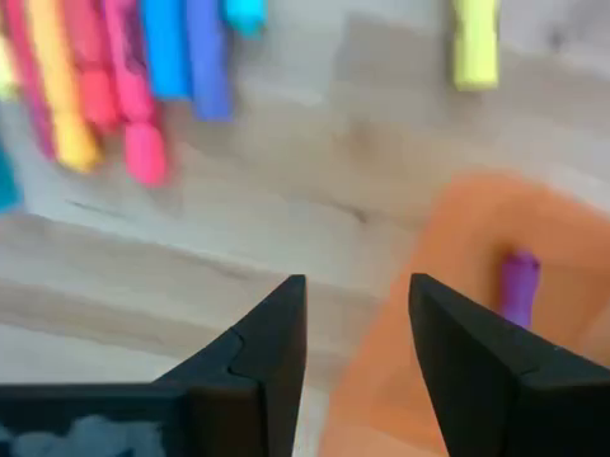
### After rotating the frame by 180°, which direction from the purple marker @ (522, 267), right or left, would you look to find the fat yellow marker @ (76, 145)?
right

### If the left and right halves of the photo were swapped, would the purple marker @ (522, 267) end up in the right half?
no

